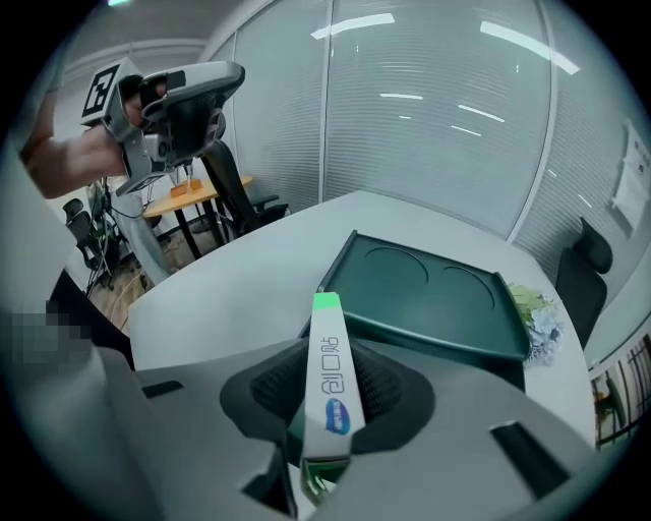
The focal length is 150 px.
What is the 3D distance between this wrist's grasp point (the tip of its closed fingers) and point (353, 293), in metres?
0.058

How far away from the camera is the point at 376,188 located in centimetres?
82.4

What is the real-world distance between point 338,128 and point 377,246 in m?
0.939

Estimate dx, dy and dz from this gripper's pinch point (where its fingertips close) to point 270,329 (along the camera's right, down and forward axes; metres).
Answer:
(-0.067, 0.036, 0.078)

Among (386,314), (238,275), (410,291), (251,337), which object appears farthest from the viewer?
(238,275)

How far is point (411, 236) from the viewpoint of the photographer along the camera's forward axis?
1.352 feet

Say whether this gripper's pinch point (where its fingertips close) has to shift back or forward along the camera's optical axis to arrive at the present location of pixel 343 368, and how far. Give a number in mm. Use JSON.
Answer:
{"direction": "back", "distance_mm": 35}

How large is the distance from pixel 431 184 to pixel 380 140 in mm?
351

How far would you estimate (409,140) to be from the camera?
592 mm

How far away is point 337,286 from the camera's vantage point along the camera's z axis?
157 millimetres

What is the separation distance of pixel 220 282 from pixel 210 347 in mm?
120

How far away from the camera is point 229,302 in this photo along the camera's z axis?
0.692 ft

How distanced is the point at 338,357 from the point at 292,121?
135.0 centimetres

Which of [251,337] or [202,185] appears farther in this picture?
[202,185]

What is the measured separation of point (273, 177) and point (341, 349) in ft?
5.041

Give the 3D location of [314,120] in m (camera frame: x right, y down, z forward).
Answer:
(-0.078, -0.914, 0.790)

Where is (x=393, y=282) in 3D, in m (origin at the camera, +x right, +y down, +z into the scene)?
(0.073, 0.023, 0.161)

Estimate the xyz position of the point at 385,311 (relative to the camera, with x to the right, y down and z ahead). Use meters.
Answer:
(0.053, 0.047, 0.132)

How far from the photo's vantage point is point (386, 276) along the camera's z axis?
16.8cm

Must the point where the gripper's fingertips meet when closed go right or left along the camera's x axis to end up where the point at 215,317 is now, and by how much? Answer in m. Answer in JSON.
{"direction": "left", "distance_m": 0.156}

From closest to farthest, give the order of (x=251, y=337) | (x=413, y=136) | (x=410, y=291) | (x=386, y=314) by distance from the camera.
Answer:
(x=386, y=314) < (x=410, y=291) < (x=251, y=337) < (x=413, y=136)

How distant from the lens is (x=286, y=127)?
0.921 metres

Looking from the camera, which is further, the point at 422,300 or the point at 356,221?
the point at 356,221

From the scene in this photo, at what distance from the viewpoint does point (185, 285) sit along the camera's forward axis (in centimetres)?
22.6

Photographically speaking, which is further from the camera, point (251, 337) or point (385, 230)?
point (385, 230)

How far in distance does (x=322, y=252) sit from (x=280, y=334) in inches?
7.41

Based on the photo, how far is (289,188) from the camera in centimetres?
123.5
